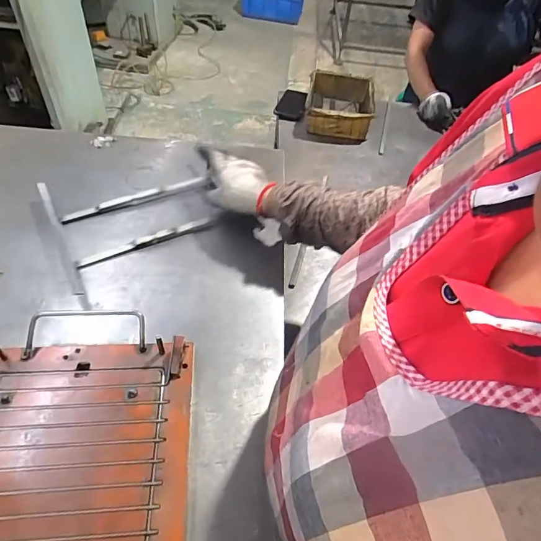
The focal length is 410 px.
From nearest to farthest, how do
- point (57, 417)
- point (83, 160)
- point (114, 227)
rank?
point (57, 417) < point (114, 227) < point (83, 160)

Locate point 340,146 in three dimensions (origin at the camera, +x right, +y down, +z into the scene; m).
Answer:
(0.185, -0.330, 1.083)

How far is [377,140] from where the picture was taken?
1110 millimetres

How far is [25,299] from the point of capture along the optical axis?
0.532 m

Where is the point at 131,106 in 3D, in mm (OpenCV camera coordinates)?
(-792, -937, 2335)

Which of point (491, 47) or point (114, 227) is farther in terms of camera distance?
point (491, 47)

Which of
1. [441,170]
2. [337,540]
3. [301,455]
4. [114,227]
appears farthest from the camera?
[114,227]

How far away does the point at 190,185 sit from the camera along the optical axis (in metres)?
0.692

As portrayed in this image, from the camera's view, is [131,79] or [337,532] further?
[131,79]

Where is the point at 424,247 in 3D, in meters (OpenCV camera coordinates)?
(0.093, -0.014, 0.246)

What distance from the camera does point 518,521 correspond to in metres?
0.139

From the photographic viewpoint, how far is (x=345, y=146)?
3.534 feet

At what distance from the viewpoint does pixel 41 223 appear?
2.043 ft

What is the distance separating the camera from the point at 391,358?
20.9 centimetres

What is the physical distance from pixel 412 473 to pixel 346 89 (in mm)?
1247

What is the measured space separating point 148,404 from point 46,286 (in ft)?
0.767

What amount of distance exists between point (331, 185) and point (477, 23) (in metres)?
0.814

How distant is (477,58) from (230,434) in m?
1.371

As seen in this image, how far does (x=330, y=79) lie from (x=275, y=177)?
1.974 feet

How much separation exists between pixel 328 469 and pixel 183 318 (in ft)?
1.164

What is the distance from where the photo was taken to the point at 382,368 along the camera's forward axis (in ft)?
0.681

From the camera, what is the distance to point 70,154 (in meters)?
0.727
